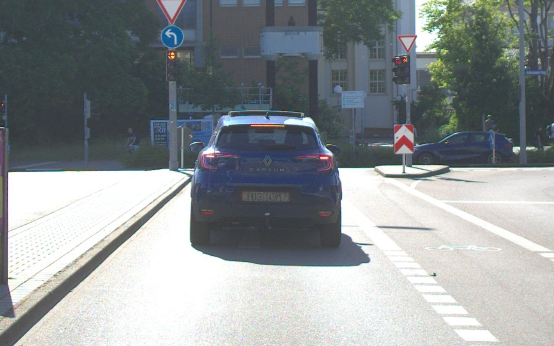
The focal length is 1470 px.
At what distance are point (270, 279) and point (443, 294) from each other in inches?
70.9

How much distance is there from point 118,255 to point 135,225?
3188 mm

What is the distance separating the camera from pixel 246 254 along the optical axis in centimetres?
1649

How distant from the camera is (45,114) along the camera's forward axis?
76.8m

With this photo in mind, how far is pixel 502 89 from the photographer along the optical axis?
63334 millimetres

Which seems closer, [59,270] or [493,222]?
[59,270]

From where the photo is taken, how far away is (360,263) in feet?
51.8

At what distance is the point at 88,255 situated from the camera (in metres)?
14.7

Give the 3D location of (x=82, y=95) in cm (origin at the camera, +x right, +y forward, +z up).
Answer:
(-1015, 7681, 402)

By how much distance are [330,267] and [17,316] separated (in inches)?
217

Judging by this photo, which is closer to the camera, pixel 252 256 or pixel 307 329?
pixel 307 329

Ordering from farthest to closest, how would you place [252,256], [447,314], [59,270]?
[252,256] > [59,270] > [447,314]

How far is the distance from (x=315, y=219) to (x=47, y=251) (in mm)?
3161

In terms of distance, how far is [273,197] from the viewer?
16763 millimetres

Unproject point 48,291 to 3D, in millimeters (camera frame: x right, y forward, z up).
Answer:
(-1819, 11738, -937)

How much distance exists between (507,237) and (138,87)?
196ft

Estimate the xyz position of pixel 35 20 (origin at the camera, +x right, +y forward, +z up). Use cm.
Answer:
(-1241, 7541, 777)

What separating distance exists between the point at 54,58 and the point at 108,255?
62.3 m

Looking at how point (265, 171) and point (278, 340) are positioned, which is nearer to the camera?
point (278, 340)

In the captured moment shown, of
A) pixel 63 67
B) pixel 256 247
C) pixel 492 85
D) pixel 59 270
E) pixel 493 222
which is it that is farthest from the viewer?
pixel 63 67

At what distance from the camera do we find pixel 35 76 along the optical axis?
248 feet

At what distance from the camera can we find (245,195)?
16.7 metres

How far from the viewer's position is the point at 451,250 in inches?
691
